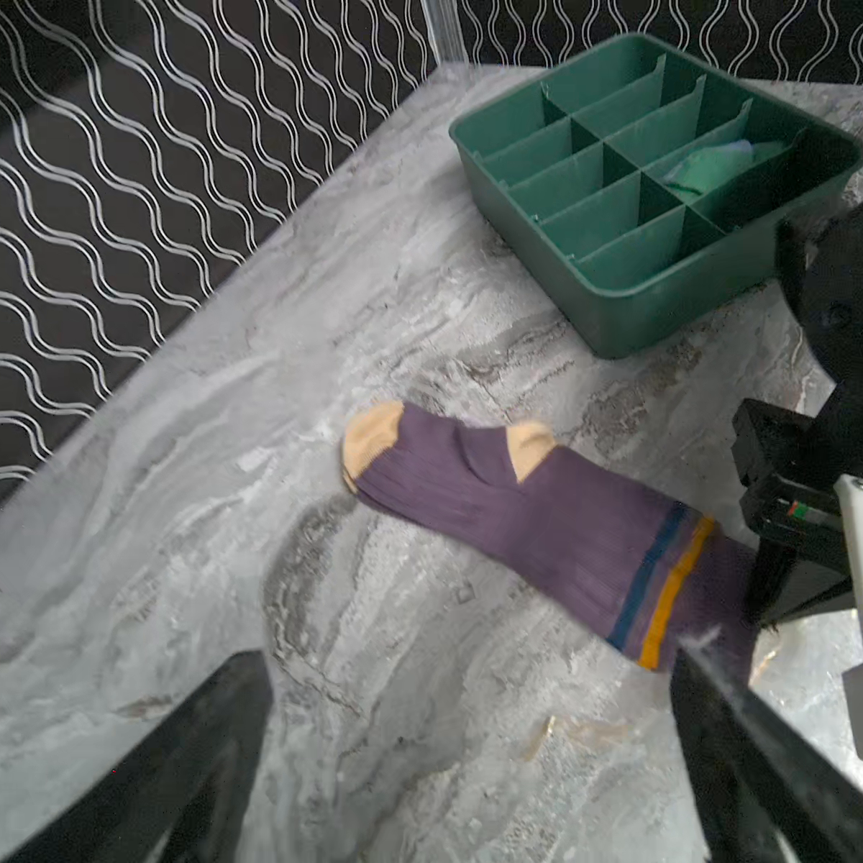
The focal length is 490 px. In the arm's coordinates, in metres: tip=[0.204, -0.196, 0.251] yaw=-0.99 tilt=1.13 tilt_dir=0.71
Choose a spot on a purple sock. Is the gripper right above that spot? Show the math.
Purple sock: at (540, 515)
Going straight down, the gripper lands at: (582, 757)
Offset right in the picture ~ -0.009 m
Offset up in the picture ~ 0.139 m
Picture right, in the arm's axes = (cos(yaw), sin(yaw)) = (cos(-0.99), sin(-0.99)) = (0.549, -0.836)
Picture up, in the arm's axes = (-sin(yaw), cos(yaw)) = (0.836, 0.549)
Move = offset right * picture right + offset up * picture up = -0.009 * (0.549, -0.836) + 0.139 * (0.836, 0.549) = (0.111, 0.084) m
New position = tip + move = (0.204, -0.196) + (0.111, 0.084) = (0.315, -0.112) m
Distance to move = sqrt(0.111**2 + 0.084**2) = 0.139 m
Lined up (within 0.02 m)? 0.139 >= 0.02, so no
